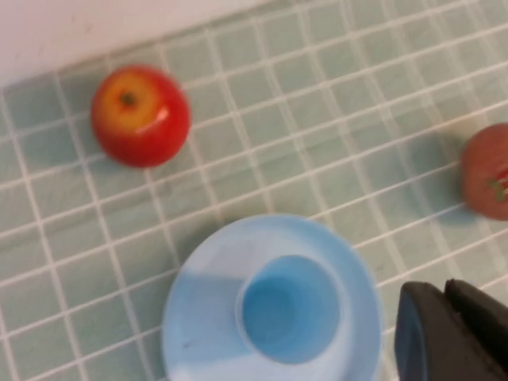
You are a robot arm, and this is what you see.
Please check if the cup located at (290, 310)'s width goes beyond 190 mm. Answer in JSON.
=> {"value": false}
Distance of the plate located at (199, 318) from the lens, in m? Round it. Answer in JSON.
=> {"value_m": 0.43}
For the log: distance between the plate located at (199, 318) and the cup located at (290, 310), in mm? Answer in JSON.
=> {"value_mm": 81}
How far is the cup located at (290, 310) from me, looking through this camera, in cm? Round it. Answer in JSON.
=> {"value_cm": 43}
